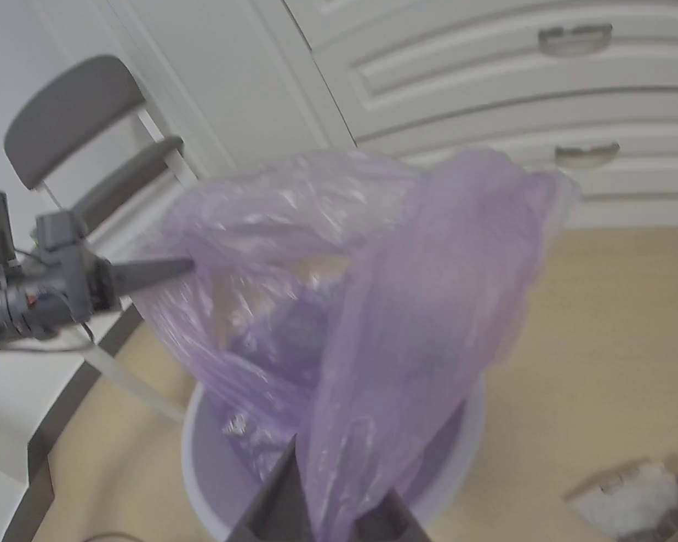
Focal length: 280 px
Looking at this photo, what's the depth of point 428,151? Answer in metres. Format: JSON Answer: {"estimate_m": 0.488}
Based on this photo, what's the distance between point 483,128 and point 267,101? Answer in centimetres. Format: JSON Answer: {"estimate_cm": 41.4}
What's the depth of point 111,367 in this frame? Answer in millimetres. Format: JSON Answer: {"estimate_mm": 398}
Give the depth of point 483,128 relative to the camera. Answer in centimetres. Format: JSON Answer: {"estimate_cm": 41.7}
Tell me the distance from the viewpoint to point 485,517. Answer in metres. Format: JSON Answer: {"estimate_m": 0.228}
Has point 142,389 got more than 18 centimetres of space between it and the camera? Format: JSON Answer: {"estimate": true}
